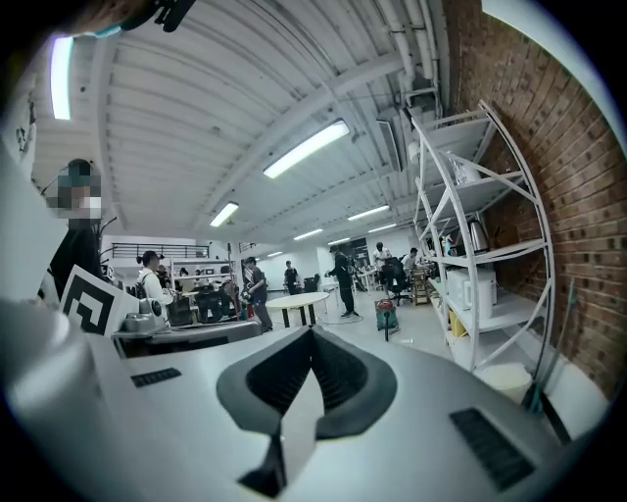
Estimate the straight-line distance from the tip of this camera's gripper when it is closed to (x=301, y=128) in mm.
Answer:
2206

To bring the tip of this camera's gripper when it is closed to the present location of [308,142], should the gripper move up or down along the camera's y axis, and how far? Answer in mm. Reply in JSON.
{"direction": "up", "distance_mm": 1291}

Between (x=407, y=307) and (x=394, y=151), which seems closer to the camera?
(x=394, y=151)

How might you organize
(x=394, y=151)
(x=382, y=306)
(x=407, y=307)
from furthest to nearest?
(x=407, y=307) → (x=382, y=306) → (x=394, y=151)

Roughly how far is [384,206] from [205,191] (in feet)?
13.406

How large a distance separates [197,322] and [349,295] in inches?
134.88

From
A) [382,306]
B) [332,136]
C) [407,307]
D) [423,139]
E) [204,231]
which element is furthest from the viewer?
[204,231]

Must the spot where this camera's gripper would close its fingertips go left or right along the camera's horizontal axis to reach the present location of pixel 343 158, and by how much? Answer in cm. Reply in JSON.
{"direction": "right", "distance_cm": 53.2}

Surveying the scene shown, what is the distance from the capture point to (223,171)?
1.970 meters

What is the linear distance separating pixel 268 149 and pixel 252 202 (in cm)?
156.7

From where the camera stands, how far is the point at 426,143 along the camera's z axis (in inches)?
25.89

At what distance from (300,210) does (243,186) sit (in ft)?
4.914

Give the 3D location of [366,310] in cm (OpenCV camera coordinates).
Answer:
(130.9, 131.5, 333.7)

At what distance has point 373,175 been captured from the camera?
2.558 metres

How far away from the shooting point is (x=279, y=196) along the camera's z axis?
10.327ft

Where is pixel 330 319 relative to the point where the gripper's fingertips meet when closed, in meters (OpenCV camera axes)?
(0.419, 1.388, 3.099)

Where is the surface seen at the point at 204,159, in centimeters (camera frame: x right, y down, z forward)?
(-153.6, -136.9, 161.0)

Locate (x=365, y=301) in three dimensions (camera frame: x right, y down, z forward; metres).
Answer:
(1.595, 1.368, 4.187)

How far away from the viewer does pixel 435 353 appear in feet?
3.800

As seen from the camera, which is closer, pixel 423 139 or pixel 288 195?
pixel 423 139

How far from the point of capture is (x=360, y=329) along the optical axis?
2.338 m

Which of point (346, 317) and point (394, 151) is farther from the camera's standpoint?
point (346, 317)

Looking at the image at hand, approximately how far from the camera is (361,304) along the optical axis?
396.2cm

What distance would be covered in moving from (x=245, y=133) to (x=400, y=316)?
12.465 feet

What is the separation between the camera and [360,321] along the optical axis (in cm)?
274.7

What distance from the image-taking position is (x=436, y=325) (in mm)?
1723

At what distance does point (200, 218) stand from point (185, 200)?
0.590 meters
